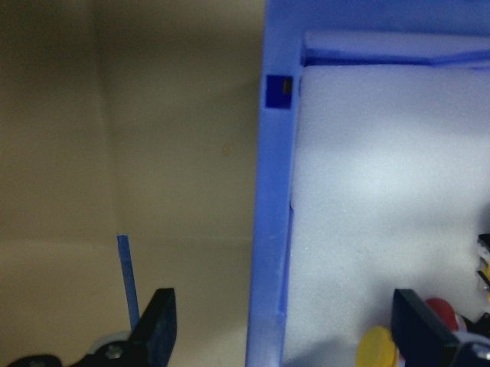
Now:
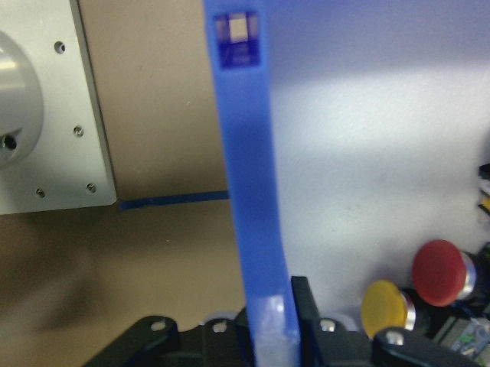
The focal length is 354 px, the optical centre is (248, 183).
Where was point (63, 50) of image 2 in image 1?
out of view
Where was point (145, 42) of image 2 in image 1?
out of view
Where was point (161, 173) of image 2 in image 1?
out of view
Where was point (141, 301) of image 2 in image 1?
[168, 101]
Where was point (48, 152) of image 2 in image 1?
out of view
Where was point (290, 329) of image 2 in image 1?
moved
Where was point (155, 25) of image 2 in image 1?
out of view
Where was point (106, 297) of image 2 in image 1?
[112, 92]
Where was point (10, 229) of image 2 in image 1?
out of view
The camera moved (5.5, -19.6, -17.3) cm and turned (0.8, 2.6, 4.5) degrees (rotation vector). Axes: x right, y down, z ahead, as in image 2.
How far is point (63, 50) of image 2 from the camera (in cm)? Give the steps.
Match in image 1: out of view, so can't triangulate
Depth: about 35.0 cm
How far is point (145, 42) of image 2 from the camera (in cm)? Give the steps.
Match in image 1: out of view, so can't triangulate
Depth: about 35.3 cm
